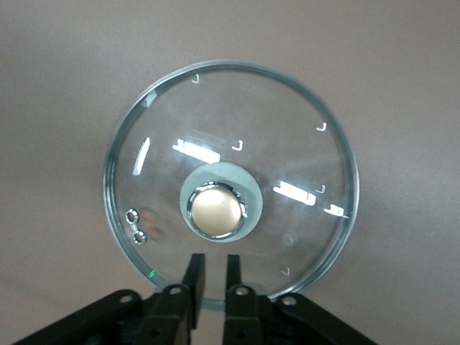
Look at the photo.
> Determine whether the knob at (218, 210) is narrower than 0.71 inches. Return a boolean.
False
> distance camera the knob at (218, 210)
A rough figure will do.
21 centimetres.
